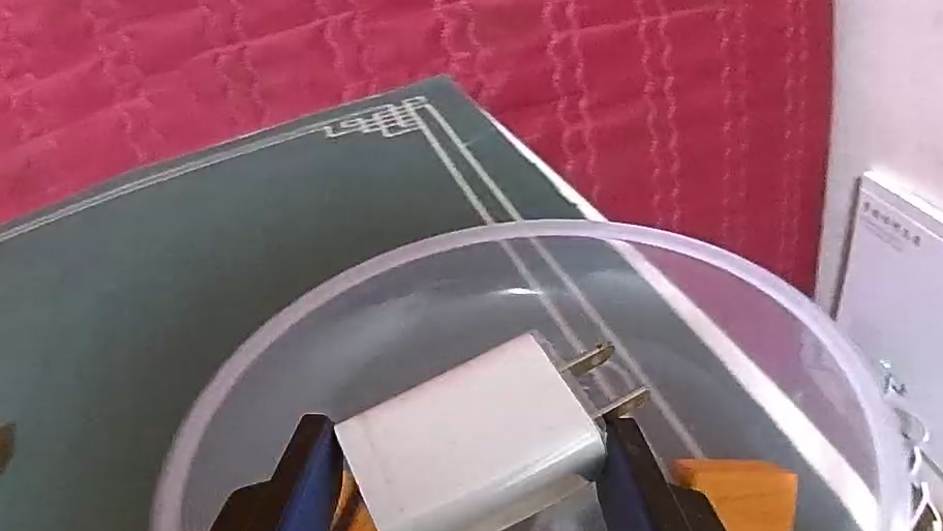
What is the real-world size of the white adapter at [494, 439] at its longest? 4.3 centimetres.
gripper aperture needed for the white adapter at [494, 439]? 3.1 centimetres.
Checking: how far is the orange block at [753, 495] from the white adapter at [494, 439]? 9.4 centimetres.
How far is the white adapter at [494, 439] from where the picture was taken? 10.9 centimetres.
